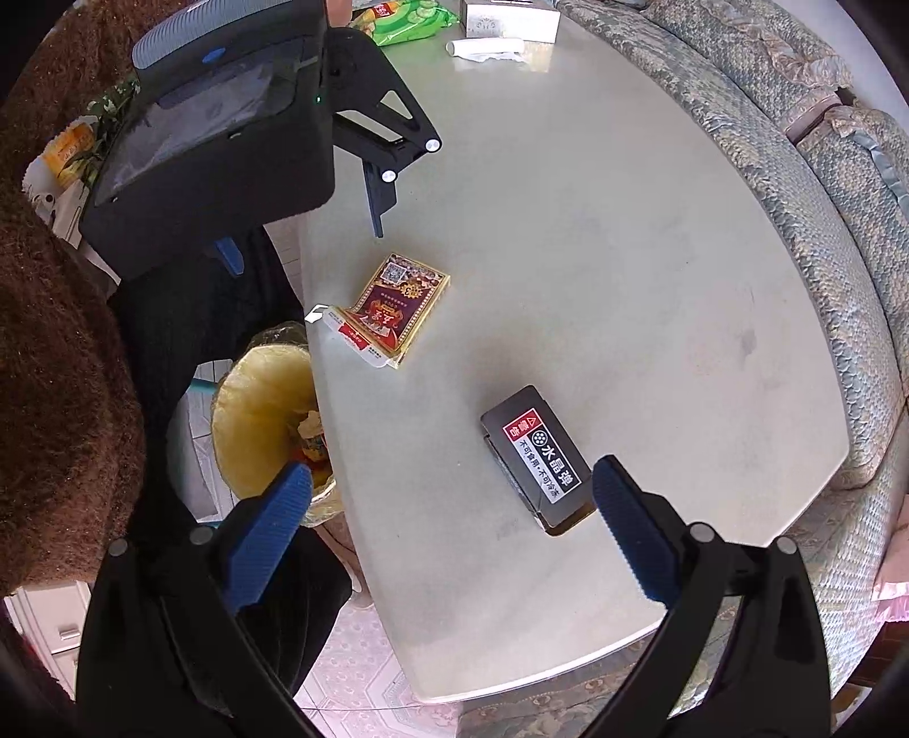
[request] gripper aperture needed for the black box at column 541, row 462?
[reply] 50 millimetres
